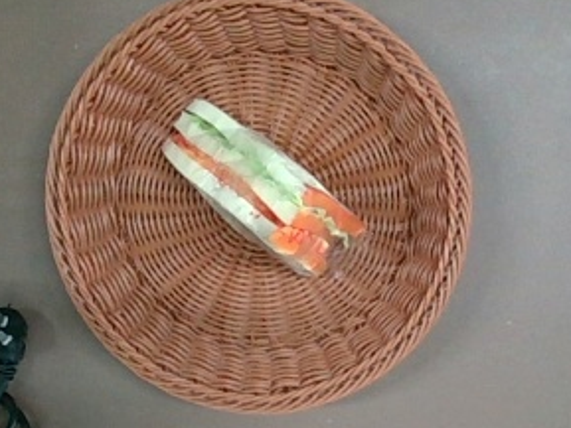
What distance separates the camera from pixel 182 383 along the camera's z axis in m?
0.547

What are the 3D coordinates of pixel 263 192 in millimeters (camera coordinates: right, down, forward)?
(-13, -12, 472)

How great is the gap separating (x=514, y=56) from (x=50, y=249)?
14.88 inches

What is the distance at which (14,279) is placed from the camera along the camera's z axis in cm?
60.6

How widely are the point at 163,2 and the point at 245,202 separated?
192 mm

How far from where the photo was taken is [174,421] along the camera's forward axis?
0.603 metres

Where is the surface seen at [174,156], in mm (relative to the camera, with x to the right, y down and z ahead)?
(-76, -38, 544)

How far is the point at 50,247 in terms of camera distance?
60.3 cm

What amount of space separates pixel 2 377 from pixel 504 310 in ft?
1.286

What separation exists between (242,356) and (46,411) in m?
0.173

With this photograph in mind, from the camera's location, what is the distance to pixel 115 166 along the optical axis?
1.897 feet

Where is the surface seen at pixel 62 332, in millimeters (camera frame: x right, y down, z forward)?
(-175, 94, 606)

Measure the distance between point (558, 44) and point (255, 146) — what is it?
24.1 cm

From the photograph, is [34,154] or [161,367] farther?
[34,154]

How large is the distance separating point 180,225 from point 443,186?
0.641 feet

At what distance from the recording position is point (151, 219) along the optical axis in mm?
581

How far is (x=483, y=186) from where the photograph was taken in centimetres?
57.4

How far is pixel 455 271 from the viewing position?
1.714ft

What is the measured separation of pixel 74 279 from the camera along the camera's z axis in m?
0.546

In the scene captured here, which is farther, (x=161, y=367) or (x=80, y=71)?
(x=80, y=71)
